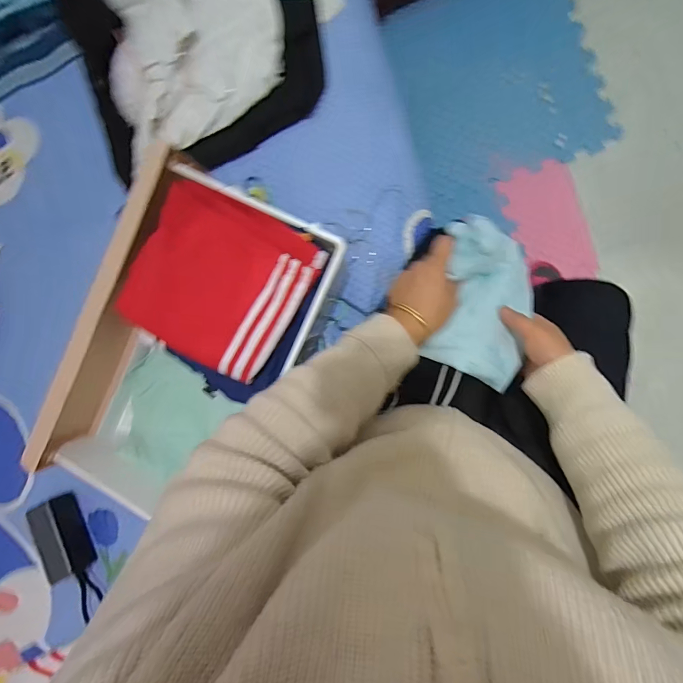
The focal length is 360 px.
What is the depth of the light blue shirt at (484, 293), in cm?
42.9
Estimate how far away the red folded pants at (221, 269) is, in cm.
46.2
